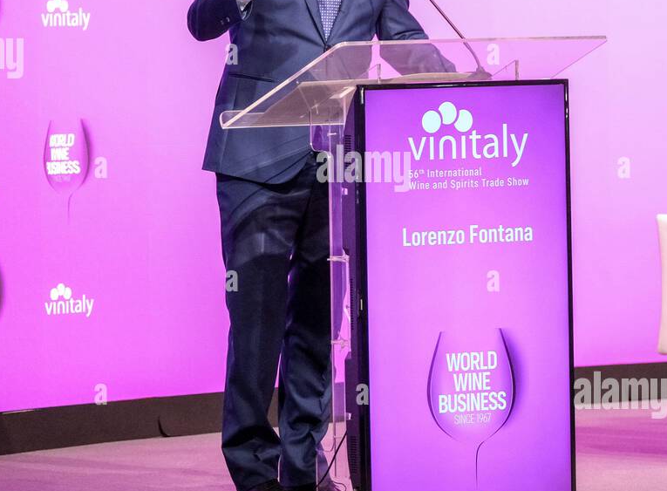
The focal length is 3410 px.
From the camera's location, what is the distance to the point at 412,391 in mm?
8211

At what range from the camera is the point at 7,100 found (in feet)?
39.8

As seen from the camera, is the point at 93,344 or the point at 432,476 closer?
the point at 432,476

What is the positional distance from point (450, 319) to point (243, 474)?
43.3 inches

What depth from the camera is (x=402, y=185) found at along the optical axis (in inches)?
322

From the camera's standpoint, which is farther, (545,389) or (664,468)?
(664,468)

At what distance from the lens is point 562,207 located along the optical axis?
842cm

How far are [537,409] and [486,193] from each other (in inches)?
21.8

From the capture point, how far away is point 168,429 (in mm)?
13118

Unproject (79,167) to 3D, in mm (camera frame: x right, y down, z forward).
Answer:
(-931, -288, 12536)

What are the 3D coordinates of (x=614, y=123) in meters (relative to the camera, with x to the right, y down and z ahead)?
(1.21, -0.53, 14.69)

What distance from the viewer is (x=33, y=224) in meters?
12.3

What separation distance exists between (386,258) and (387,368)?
0.26m

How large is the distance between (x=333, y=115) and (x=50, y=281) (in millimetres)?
3906

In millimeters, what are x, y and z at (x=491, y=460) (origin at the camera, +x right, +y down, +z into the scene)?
(384, 521, 8303)

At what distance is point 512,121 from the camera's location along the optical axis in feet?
27.1

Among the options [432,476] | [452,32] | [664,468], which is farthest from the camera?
[452,32]

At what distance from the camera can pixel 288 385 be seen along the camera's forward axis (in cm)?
918

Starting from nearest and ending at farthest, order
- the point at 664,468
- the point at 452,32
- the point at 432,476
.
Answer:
the point at 432,476
the point at 664,468
the point at 452,32

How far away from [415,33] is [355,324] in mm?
1507

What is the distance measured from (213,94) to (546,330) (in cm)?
483

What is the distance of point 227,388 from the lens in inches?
360
